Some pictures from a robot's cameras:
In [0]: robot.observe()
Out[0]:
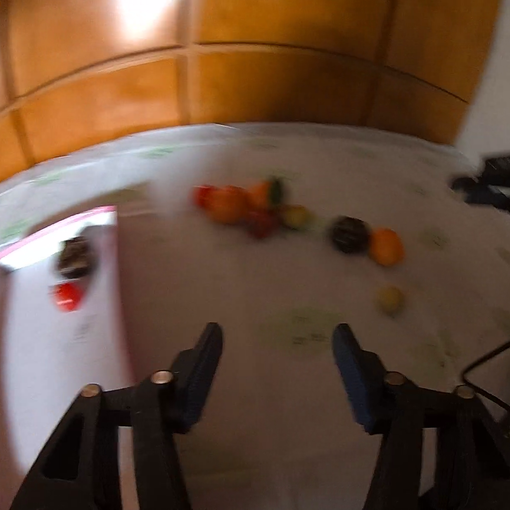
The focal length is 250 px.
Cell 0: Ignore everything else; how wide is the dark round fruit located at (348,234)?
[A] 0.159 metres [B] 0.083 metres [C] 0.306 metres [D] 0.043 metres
D
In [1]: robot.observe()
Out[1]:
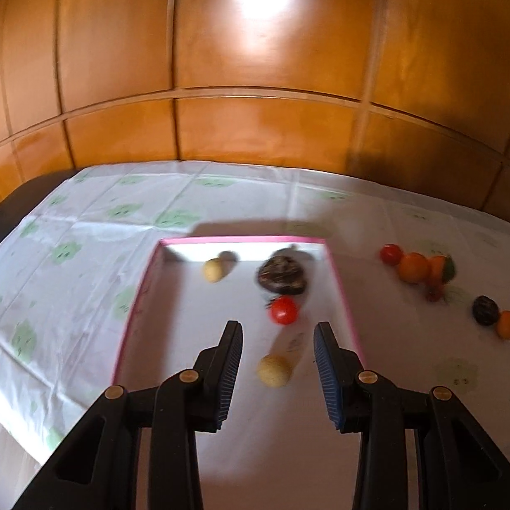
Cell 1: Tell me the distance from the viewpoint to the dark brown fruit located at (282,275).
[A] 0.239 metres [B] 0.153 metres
A
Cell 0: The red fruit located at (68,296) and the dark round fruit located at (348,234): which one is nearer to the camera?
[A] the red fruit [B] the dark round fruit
A
